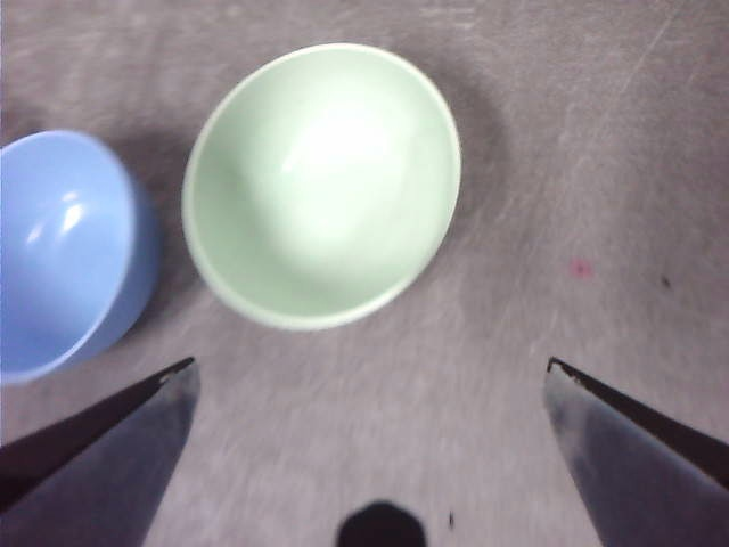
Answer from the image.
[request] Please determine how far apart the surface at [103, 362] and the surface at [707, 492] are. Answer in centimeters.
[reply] about 32.4 cm
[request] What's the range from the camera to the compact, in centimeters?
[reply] not in this picture
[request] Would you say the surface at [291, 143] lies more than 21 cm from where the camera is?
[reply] yep
